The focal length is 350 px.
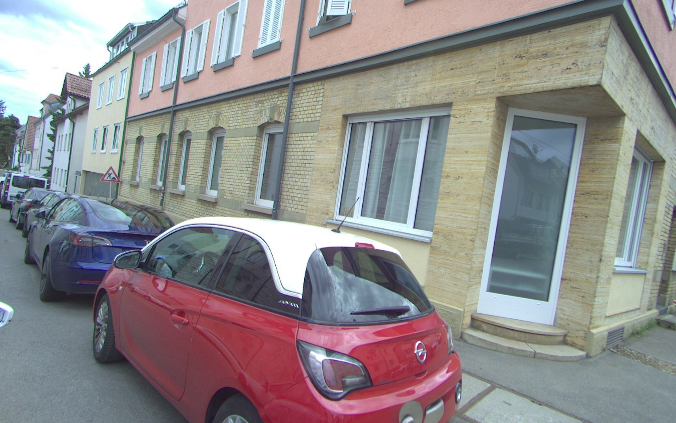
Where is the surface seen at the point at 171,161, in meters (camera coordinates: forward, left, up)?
(12.60, 6.07, 2.07)

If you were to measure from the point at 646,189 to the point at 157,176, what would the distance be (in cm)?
1526

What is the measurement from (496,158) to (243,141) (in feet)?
21.4

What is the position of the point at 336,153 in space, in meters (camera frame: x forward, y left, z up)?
(6.70, 0.07, 1.26)

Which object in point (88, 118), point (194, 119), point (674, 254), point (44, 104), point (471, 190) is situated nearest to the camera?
point (471, 190)

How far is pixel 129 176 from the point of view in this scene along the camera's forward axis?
53.0 ft

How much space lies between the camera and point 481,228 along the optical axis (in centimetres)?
475

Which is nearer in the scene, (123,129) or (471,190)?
(471,190)

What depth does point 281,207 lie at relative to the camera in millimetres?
7794

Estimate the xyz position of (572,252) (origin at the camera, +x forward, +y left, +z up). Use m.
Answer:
(4.89, -3.28, -0.43)

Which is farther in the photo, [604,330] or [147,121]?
[147,121]

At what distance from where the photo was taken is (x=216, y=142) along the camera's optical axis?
1088cm

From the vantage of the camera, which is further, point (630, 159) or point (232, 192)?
point (232, 192)

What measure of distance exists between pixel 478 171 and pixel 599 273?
2.06 m

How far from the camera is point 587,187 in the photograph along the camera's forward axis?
4.82m

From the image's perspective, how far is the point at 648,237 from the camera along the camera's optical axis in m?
6.50

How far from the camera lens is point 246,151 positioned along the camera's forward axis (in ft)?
29.5

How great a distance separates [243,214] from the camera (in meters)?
8.92

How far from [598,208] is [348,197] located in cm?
404

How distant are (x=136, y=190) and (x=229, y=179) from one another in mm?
8283

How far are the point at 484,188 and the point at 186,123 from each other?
1055 cm

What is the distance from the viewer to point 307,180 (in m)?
7.25

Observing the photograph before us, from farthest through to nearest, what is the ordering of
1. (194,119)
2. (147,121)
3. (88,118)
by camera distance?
(88,118)
(147,121)
(194,119)
